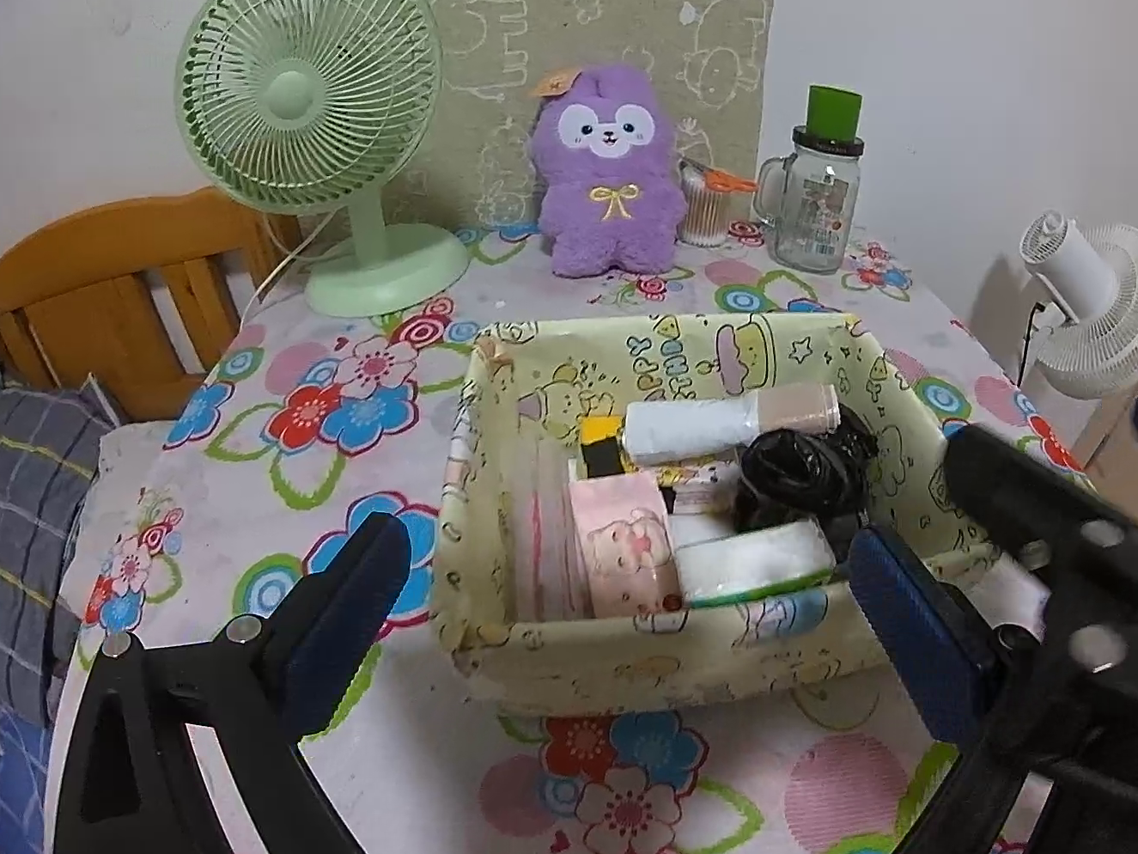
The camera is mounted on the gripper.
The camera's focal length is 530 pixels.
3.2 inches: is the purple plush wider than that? Yes
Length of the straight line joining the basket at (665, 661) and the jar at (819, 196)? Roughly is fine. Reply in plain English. About 18 inches.
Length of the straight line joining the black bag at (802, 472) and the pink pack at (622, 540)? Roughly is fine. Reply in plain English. The distance is about 3 inches.
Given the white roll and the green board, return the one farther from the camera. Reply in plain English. The green board is further away.
